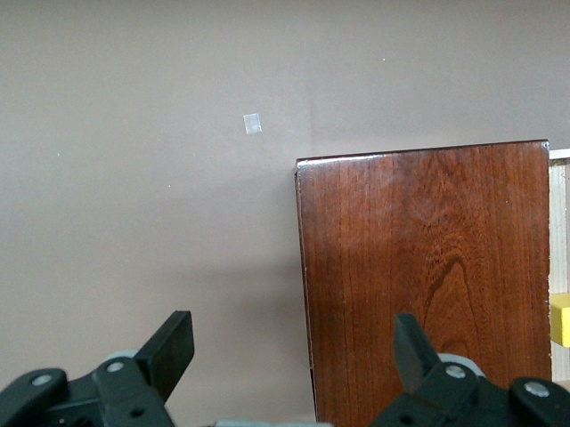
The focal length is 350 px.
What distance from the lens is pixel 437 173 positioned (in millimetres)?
349

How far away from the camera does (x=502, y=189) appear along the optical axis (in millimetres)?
351

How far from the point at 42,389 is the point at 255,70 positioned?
0.521 m

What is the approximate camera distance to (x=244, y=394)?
0.584 meters

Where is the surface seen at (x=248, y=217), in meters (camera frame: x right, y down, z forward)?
(-0.063, 0.000, 0.559)

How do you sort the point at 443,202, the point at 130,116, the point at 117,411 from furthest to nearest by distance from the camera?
the point at 130,116
the point at 443,202
the point at 117,411

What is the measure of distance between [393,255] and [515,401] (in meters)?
0.269

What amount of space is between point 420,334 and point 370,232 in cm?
22.8

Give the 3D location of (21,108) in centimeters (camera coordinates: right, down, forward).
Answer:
(-42.1, -17.2, 54.2)

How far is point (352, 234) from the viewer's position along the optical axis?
1.160ft

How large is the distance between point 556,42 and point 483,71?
4.68 inches

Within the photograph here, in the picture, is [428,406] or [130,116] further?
[130,116]

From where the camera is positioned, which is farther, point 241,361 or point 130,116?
point 241,361

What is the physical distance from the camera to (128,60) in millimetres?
535

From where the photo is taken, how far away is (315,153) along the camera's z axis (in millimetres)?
551

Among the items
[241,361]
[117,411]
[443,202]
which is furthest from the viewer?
[241,361]

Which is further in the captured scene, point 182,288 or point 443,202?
point 182,288

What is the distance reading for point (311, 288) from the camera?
1.178 feet

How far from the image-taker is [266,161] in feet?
1.808

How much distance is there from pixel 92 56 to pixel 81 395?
22.84 inches

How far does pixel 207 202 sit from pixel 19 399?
47.1cm

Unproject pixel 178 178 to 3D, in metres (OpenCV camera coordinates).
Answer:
(-0.175, -0.063, 0.553)

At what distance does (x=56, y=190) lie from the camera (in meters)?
0.553
